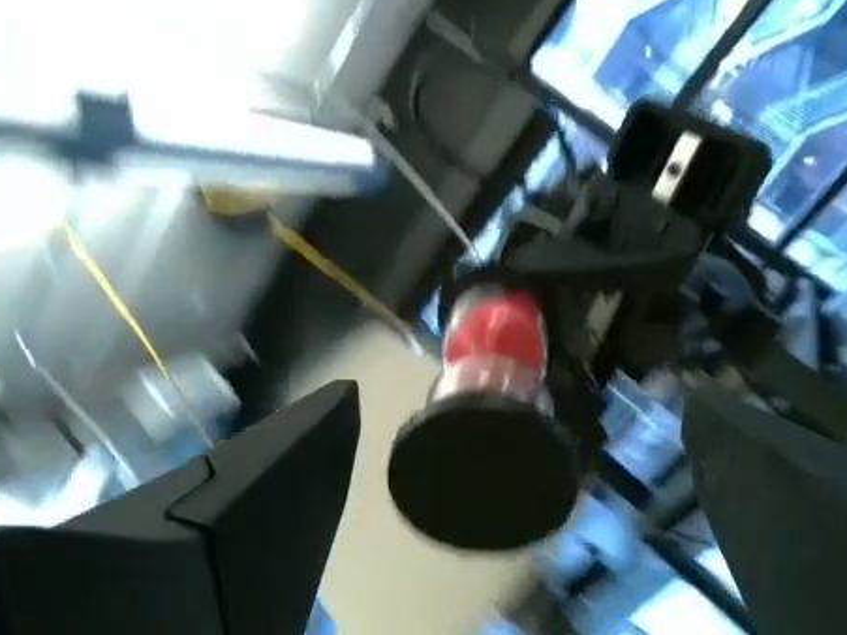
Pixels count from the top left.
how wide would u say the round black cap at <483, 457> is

0.044 m

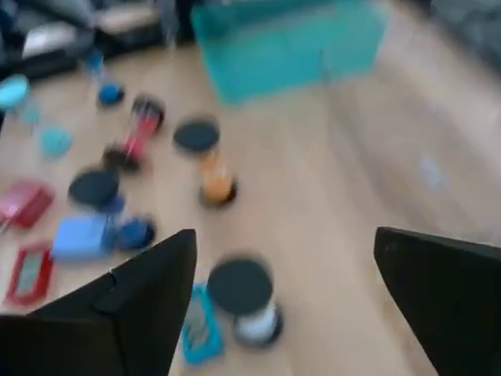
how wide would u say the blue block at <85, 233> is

0.061 m

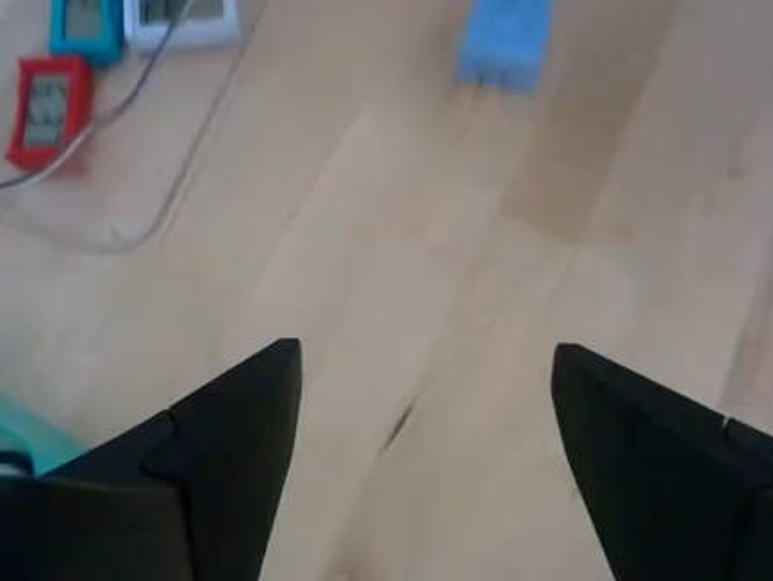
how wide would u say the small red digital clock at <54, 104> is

0.035 m

